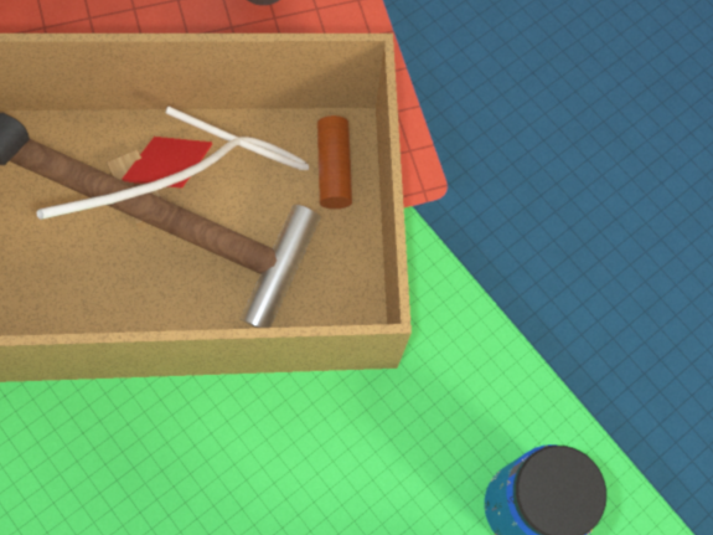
Give me the depth of the jar at pixel (546, 498). Use a full sentence.
Answer:
The depth of the jar at pixel (546, 498) is 27.0 inches.
Between the jar at pixel (546, 498) and the tile at pixel (166, 159), what's the distance? Use a full sentence.
Answer:
Going straight from the jar at pixel (546, 498) to the tile at pixel (166, 159) covers 17.3 inches.
What is the direct line distance between the spot at (86, 103) and the spot at (129, 267)? Use a full sentence.
Answer:
The segment joining the spot at (86, 103) and the spot at (129, 267) has a length of 6.3 inches.
